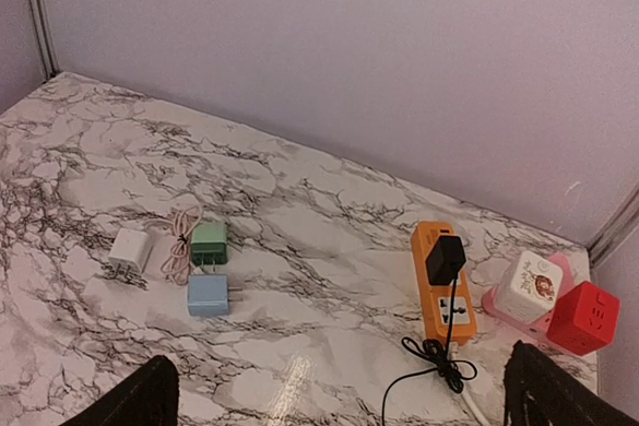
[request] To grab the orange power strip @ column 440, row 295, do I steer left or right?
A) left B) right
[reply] B) right
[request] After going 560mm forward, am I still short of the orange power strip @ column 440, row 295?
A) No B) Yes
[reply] A) No
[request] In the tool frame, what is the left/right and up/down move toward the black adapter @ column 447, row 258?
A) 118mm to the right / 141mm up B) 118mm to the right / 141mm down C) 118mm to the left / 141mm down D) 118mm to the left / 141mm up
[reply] B) 118mm to the right / 141mm down
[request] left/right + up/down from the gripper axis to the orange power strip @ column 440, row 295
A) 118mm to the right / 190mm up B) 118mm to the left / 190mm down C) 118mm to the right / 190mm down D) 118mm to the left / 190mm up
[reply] C) 118mm to the right / 190mm down
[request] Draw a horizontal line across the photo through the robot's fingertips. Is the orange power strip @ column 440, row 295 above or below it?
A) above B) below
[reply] A) above
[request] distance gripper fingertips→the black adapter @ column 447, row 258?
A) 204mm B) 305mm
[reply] B) 305mm
